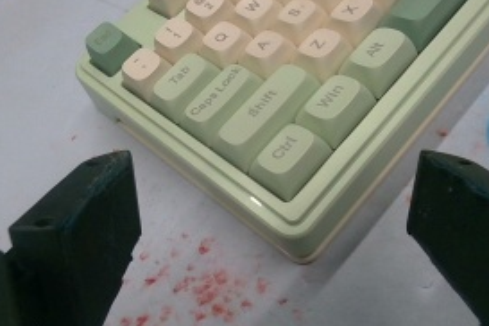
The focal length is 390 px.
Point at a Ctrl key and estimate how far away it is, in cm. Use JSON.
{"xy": [287, 163], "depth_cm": 11.9}
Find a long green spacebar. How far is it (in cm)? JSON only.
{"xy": [427, 6], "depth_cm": 13.1}
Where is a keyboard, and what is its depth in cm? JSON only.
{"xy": [282, 85], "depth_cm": 13.3}
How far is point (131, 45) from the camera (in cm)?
16.8
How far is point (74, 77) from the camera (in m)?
0.226
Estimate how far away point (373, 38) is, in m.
0.132
